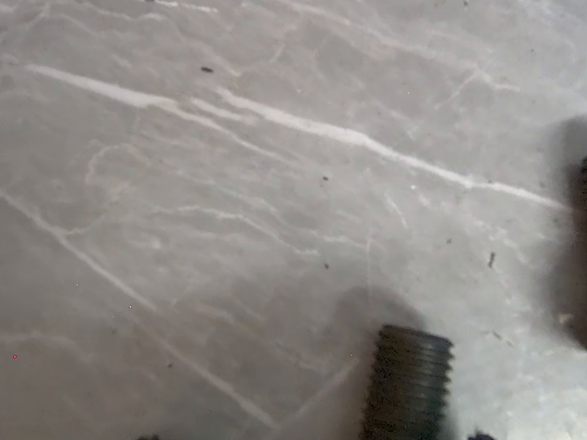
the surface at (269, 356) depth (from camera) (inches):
4
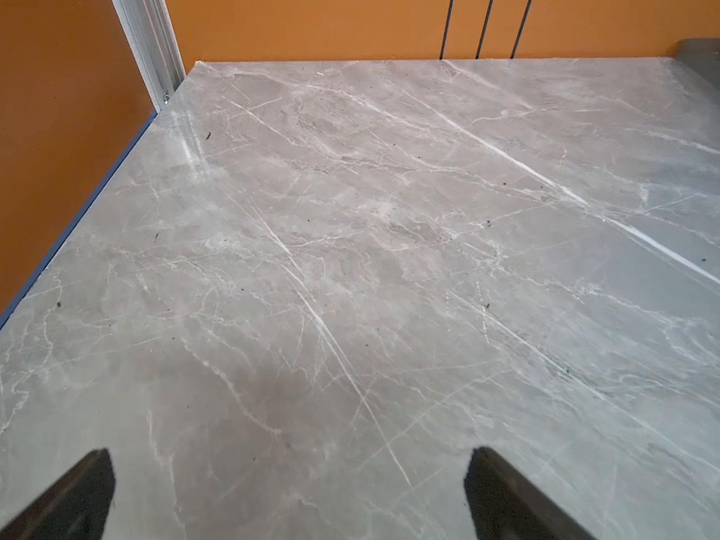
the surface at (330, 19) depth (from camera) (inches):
16
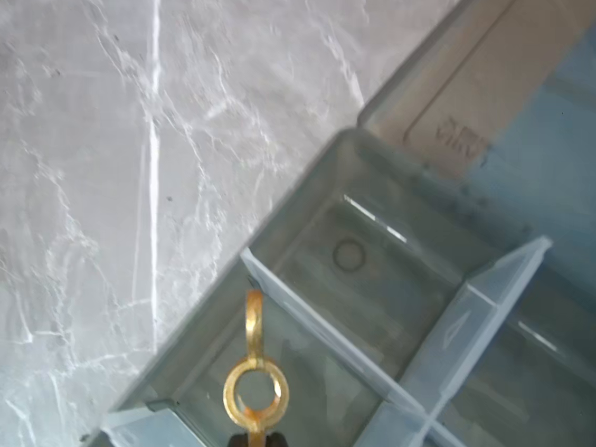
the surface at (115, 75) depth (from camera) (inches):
9
